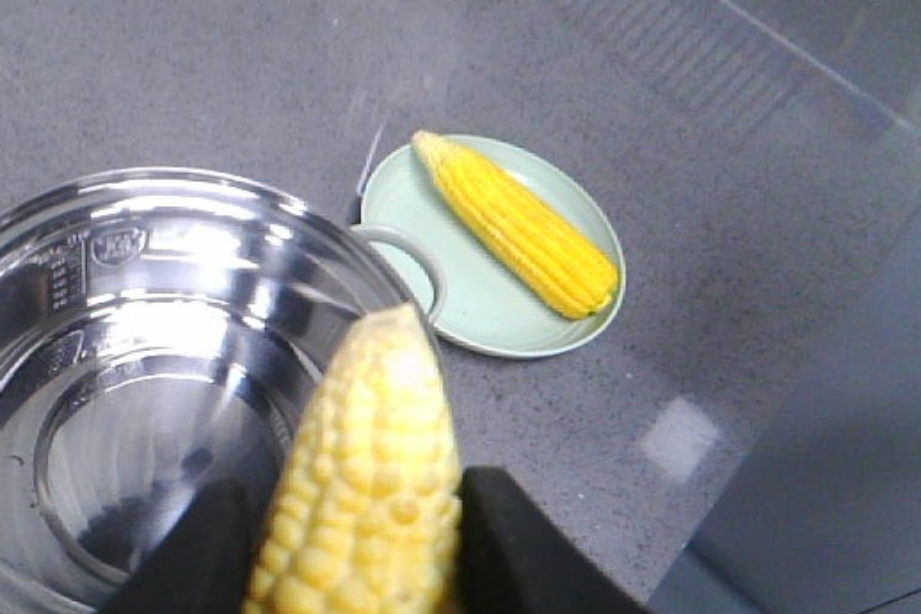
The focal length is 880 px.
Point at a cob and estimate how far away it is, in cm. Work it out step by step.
Position in the image: (539, 246)
Edges: (417, 131), (606, 307)
Span in the image = √((606 - 417)² + (307 - 131)²) = 258 px
True span ≈ 18.5 cm
Depth = focal length · true span / span in the image = 880 · 18.5 / 258 = 63.1 cm
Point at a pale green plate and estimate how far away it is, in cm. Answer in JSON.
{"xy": [491, 314], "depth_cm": 60.9}
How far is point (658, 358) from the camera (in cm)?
63.1
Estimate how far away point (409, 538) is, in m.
0.10
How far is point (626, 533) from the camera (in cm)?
54.3
